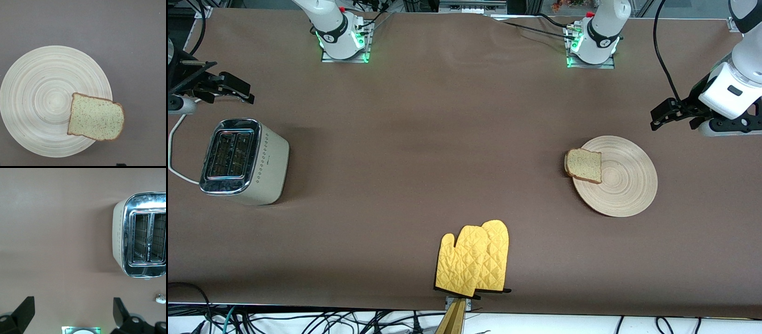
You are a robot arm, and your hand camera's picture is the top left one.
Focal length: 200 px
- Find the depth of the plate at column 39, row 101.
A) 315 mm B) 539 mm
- B
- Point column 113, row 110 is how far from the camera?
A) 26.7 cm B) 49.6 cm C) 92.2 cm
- B
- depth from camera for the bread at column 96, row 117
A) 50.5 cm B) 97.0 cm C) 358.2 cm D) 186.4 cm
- A
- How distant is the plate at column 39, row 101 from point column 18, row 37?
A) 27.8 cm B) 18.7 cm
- B
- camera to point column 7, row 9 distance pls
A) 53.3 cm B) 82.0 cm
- A
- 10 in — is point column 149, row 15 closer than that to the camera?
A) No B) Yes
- A
